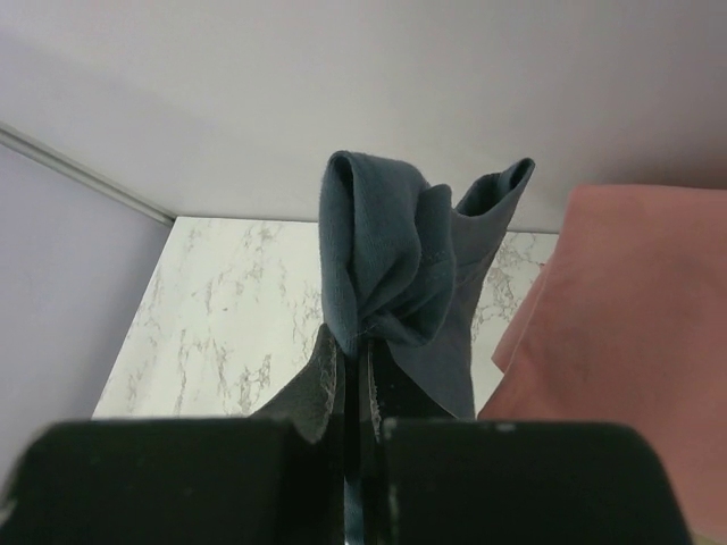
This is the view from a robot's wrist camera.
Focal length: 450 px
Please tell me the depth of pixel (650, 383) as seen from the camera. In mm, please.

About 283 millimetres.

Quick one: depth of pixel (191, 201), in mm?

I'd estimate 854 millimetres.

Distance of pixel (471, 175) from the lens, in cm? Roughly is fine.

Close to 43 centimetres.

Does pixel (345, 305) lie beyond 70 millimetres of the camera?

Yes.

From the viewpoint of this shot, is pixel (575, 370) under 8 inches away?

No.

